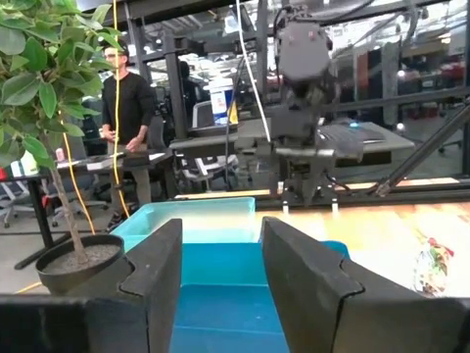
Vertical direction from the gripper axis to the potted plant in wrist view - up
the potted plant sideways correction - left: 0.196 metres
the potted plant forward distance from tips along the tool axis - 0.218 metres
